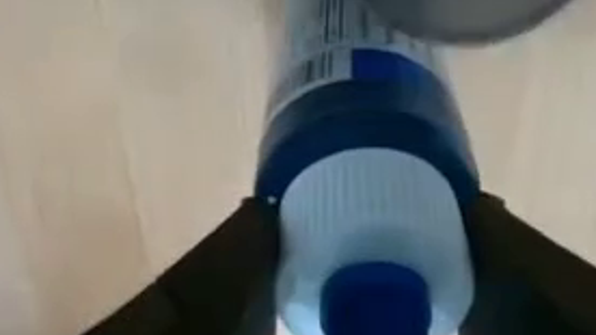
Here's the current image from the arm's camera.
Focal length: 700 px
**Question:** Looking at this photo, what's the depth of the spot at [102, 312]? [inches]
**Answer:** 10.4 inches

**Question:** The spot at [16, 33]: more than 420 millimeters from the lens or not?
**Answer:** no

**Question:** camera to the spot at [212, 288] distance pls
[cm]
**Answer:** 7.4 centimeters

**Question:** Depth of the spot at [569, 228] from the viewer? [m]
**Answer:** 0.207 meters

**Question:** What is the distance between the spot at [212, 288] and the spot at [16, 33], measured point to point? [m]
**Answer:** 0.157 meters

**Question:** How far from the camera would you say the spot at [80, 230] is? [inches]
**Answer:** 9.5 inches

